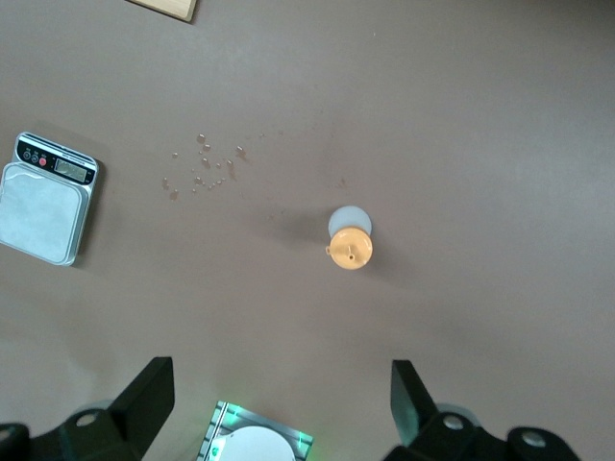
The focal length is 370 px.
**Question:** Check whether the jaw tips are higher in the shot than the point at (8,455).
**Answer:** yes

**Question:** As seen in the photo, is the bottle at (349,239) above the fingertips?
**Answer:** yes

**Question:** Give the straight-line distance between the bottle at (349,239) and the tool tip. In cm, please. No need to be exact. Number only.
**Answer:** 30

